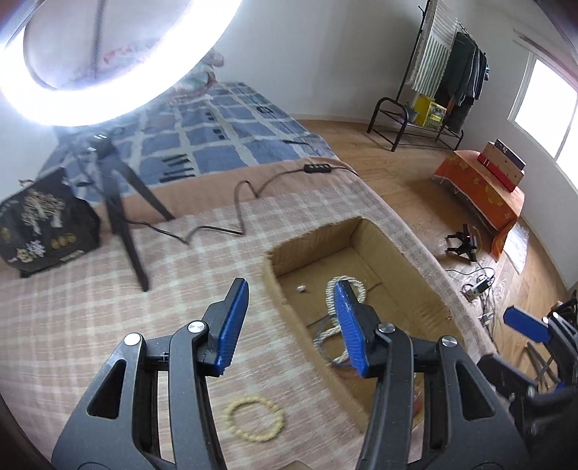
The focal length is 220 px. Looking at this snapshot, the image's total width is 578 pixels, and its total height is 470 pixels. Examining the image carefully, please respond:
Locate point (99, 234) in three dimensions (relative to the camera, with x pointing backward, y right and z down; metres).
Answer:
(-0.274, -0.321, 0.010)

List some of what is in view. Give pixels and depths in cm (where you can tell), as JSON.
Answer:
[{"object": "yellow bead bracelet", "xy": [255, 419]}, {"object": "tripod", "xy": [123, 217], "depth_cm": 20.7}, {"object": "black bag", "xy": [43, 224]}]

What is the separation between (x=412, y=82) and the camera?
1.257 meters

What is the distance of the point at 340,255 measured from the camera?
13.06 inches

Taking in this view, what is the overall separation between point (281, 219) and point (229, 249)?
102 mm

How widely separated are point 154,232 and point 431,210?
1302 millimetres

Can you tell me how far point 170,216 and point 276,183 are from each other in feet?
0.695

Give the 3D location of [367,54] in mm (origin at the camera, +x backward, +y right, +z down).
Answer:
(-1327, 638, -1420)

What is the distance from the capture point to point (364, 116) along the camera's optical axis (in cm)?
185.0

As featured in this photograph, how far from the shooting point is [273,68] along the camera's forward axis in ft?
3.956

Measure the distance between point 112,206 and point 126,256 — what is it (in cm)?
10.6

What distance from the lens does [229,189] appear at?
0.398 metres

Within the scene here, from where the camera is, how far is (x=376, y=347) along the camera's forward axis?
0.219 ft

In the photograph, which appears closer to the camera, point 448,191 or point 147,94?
point 147,94

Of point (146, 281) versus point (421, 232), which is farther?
point (421, 232)

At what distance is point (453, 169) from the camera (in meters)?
1.197

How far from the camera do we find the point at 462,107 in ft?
4.820

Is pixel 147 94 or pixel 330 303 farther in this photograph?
pixel 330 303
